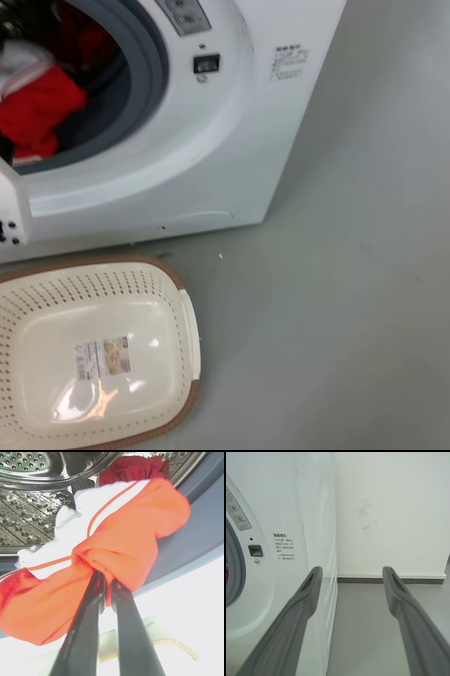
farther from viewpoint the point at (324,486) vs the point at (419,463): the point at (419,463)
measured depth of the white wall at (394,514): 80.1 centimeters
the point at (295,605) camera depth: 8.0 centimeters
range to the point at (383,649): 60.8 centimeters
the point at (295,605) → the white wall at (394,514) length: 84.3 centimeters
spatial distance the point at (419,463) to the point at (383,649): 85.6 centimeters
